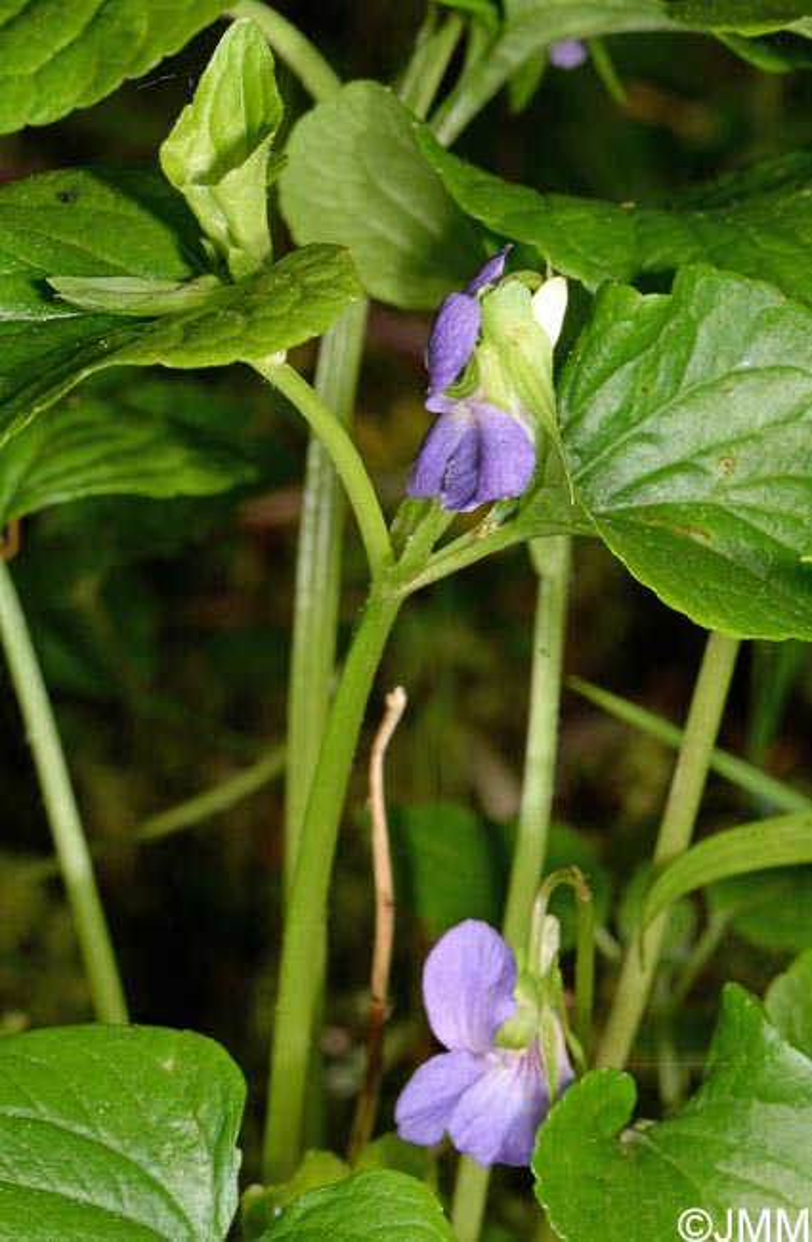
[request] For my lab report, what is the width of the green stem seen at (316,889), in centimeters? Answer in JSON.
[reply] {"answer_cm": 0.3}
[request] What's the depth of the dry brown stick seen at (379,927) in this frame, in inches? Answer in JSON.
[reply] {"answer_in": 9.6}
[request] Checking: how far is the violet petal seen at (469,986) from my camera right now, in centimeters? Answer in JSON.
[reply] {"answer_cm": 22.3}
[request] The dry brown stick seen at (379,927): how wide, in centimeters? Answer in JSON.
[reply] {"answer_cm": 0.2}
